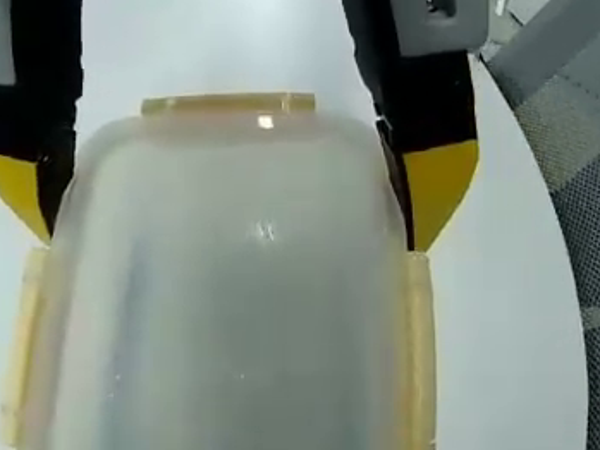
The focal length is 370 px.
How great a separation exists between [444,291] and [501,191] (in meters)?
0.083

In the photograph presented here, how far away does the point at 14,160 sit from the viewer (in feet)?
0.262

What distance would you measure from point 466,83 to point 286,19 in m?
0.259

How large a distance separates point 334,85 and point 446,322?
16.5 cm

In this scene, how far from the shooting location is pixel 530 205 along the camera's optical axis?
199 millimetres

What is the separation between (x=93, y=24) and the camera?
30.6 cm

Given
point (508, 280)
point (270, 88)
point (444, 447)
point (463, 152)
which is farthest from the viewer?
point (270, 88)

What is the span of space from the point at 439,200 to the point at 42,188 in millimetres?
111

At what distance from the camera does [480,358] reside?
154mm

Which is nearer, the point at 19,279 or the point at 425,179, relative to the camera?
the point at 425,179

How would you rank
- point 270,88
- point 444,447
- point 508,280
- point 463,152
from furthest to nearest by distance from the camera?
point 270,88, point 508,280, point 444,447, point 463,152

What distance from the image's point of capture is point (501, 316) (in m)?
0.164

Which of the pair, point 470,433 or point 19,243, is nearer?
point 470,433

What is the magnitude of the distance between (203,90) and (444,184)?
0.194 metres

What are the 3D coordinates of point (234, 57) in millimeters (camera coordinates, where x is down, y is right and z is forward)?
(-129, -43, 254)

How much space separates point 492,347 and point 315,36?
0.250 meters

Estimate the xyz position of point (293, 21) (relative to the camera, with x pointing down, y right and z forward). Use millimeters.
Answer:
(-178, 3, 283)

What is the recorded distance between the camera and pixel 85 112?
23.1cm

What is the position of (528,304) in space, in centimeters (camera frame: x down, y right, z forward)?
(3.5, 12.8, 16.8)

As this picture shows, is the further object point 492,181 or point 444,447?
point 492,181

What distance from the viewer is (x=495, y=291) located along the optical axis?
17.1 cm

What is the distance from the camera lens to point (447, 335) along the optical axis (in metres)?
0.159

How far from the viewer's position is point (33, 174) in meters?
0.081
